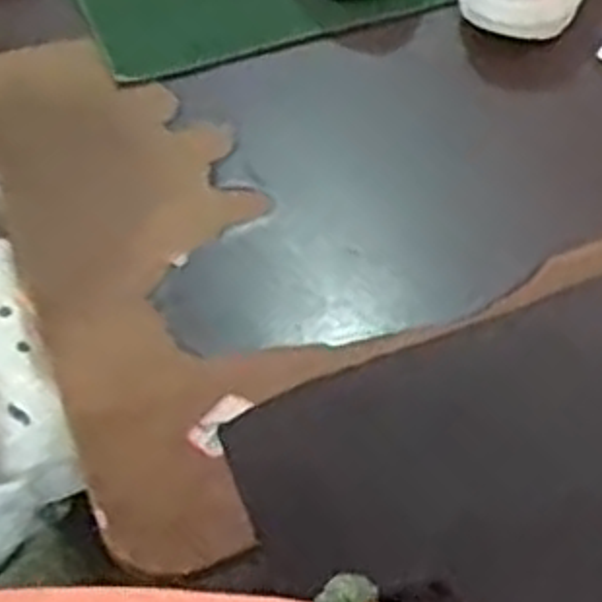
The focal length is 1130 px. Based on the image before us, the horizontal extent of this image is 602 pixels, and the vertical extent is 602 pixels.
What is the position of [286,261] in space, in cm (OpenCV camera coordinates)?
(-0.9, -2.6, 72.9)

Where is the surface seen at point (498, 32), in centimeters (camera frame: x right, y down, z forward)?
(15.1, -20.8, 84.9)

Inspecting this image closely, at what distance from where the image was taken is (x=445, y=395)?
0.535 metres

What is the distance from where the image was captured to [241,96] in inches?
33.04

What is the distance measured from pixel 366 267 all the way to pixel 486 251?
0.257 ft

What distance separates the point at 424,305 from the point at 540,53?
28.0cm

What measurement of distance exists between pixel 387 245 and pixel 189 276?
127 mm

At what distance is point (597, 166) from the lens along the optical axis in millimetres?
764

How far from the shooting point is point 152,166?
770 millimetres

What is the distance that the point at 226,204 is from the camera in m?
0.758

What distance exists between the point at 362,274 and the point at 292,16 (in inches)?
10.91

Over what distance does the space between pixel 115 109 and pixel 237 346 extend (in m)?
0.230

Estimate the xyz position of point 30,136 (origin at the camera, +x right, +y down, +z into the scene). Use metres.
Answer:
(-0.179, -0.111, 0.776)

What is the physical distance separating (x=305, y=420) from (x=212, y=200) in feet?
0.867

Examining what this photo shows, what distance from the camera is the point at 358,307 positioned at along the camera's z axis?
2.295 ft

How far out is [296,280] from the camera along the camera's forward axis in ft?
2.344

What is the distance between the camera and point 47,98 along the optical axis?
2.640 ft

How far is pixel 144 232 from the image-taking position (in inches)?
28.50
